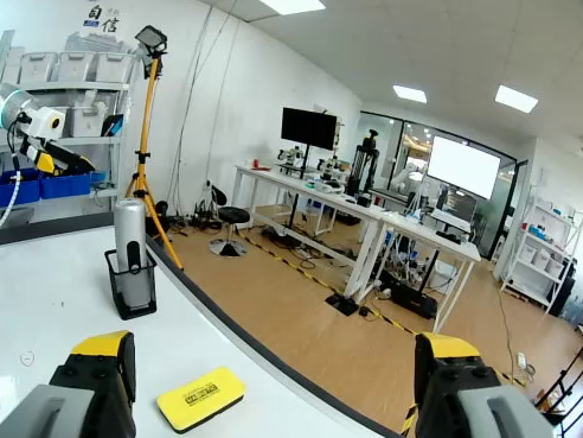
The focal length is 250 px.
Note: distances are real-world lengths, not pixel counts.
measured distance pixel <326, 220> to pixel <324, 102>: 2.294 m
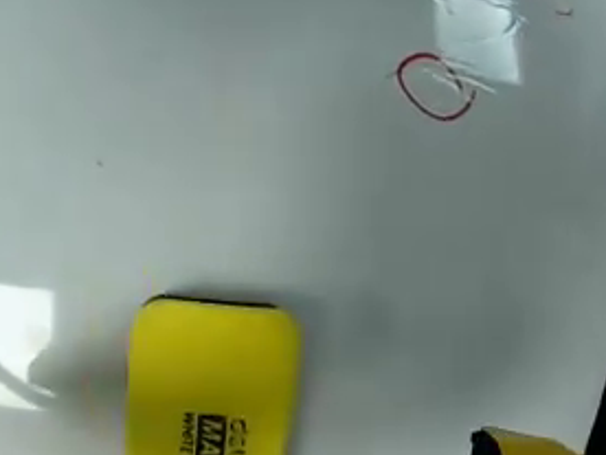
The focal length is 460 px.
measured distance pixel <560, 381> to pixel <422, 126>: 0.134 m
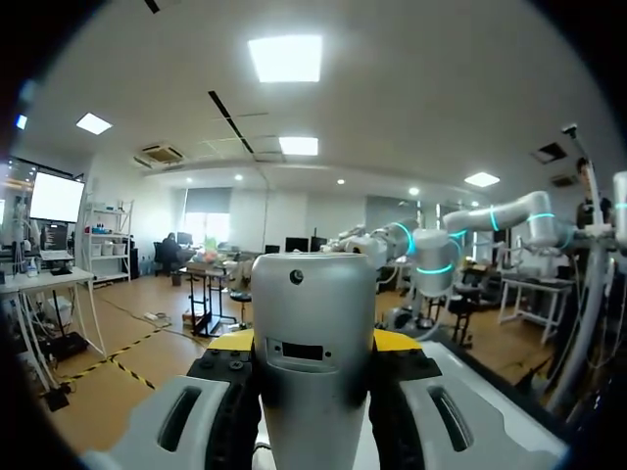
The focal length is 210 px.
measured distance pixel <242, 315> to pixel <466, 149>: 4.072 m
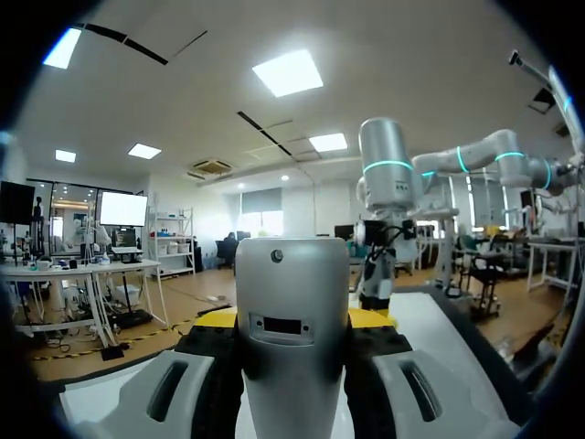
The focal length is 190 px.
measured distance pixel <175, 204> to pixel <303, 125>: 3.828 m
